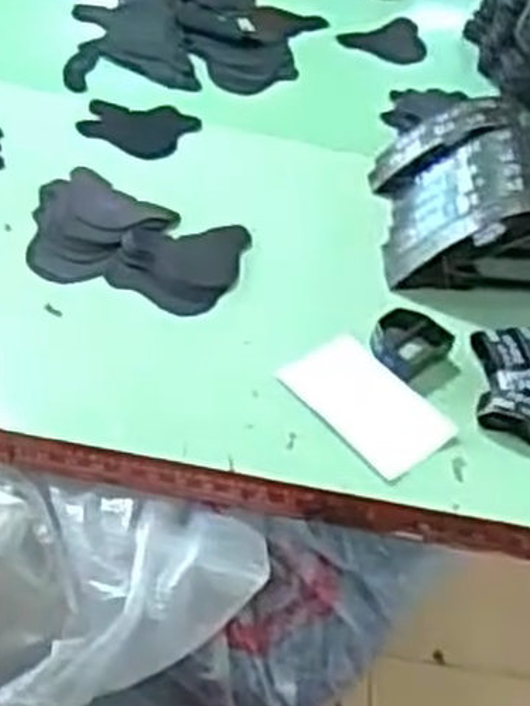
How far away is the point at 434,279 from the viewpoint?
117.9 centimetres

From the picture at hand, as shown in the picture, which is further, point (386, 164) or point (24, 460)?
point (386, 164)

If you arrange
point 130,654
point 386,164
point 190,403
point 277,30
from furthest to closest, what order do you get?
point 277,30 > point 386,164 > point 190,403 > point 130,654

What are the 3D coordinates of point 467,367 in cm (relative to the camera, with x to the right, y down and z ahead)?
(20.4, 1.4, 110.6)

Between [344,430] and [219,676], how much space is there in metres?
0.258

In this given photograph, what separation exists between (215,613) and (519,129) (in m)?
0.643

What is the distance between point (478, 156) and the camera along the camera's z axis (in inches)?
47.74

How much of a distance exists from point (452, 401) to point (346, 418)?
4.93 inches

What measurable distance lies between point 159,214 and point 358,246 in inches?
8.82

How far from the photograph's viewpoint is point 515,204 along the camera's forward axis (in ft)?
3.721

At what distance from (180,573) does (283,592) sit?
0.460 ft

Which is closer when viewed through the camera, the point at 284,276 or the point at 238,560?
the point at 238,560

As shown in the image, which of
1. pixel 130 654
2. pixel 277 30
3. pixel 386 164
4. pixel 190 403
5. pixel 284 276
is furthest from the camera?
pixel 277 30

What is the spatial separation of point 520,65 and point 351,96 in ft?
0.738

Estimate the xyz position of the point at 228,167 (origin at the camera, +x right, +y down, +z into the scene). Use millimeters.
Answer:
(-43, -214, 1241)

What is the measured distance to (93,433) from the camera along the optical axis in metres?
0.958

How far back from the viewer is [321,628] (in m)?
1.020

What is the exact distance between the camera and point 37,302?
103.8 centimetres

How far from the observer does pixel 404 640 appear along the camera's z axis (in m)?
1.711

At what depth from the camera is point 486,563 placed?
1.735 m

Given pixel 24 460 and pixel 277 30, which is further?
pixel 277 30

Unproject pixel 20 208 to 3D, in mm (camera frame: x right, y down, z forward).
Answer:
(-256, -151, 1110)

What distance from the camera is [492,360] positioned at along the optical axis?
1.107 m
